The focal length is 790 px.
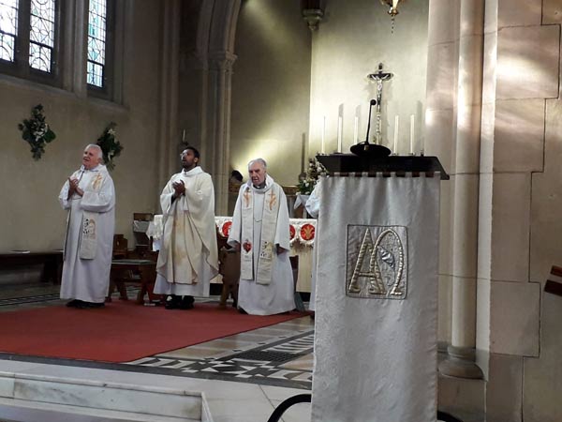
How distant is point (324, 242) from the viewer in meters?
3.16

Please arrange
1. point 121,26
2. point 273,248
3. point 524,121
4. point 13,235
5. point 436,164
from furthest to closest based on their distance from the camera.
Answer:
point 121,26, point 13,235, point 273,248, point 524,121, point 436,164

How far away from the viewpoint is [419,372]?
3.00m

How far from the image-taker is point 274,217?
8.50 m

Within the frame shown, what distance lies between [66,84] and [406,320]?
390 inches

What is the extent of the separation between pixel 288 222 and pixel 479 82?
4.82 meters

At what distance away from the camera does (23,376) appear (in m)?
4.66

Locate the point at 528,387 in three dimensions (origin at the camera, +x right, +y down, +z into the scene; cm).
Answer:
(115, 82, 370)

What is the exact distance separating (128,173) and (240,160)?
2.57 meters

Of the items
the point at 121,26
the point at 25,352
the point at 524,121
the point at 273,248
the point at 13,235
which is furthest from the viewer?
the point at 121,26

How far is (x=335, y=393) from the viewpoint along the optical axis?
10.1 feet

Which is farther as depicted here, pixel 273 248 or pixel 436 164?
pixel 273 248

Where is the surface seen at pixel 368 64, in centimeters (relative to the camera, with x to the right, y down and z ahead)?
(157, -262, 1418)

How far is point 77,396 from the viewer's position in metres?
4.50

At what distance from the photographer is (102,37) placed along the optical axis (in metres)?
13.2

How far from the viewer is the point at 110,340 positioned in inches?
238

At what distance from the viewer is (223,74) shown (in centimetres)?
1448

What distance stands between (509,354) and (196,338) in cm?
319

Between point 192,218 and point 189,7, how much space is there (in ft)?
23.1

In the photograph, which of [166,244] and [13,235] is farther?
[13,235]

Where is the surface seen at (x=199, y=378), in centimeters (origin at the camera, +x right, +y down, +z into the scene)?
(-48, 99, 468)

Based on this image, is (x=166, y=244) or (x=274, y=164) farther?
(x=274, y=164)

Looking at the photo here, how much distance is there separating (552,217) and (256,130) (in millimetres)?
11638
